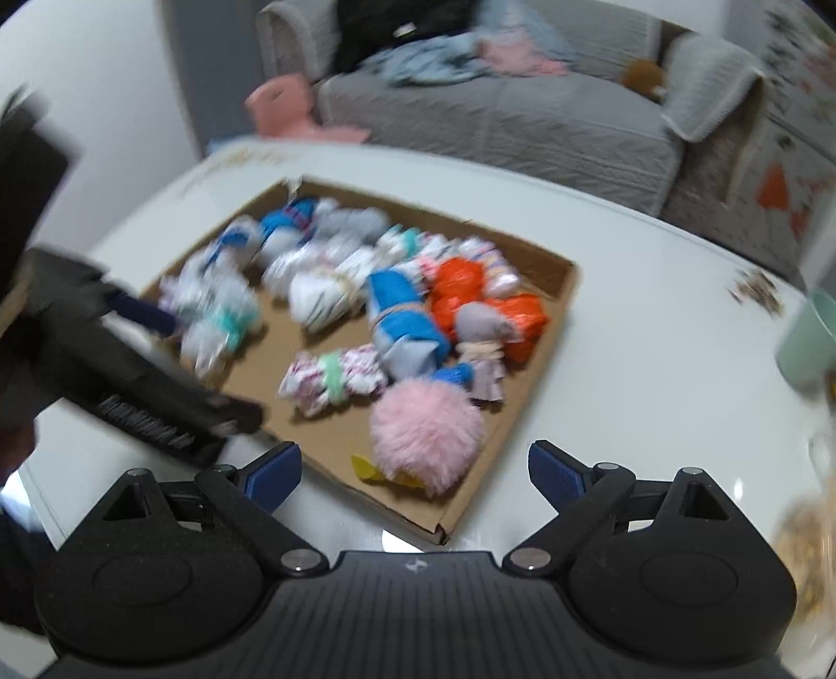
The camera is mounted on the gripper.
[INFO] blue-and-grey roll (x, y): x=405, y=324
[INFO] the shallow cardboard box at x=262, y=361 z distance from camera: 10 inches
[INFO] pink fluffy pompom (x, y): x=426, y=431
